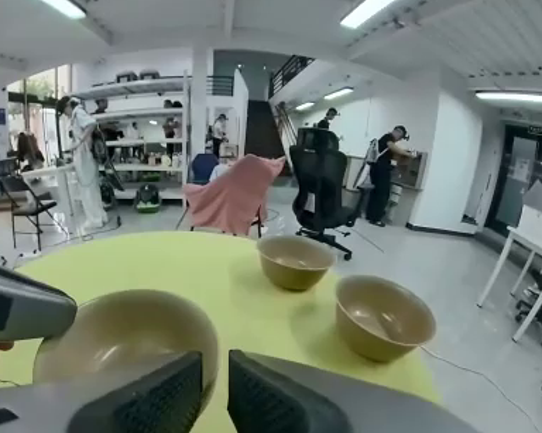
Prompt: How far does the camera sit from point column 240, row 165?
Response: about 5 ft

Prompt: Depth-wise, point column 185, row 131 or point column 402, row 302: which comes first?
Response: point column 402, row 302

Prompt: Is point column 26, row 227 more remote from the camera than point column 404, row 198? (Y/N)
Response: N

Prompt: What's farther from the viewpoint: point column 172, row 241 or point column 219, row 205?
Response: point column 219, row 205

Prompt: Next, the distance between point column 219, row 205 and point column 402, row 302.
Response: about 5 ft

